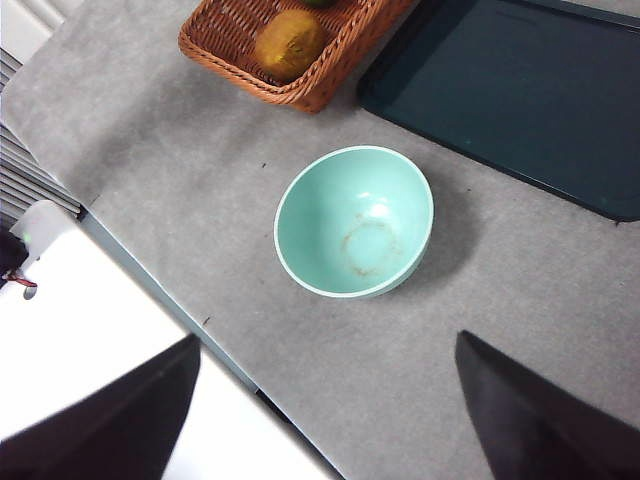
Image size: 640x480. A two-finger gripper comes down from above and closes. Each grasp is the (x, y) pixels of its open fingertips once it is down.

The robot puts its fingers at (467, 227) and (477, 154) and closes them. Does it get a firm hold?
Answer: No

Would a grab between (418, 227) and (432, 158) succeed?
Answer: No

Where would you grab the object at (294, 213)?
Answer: [[380, 216], [398, 150]]

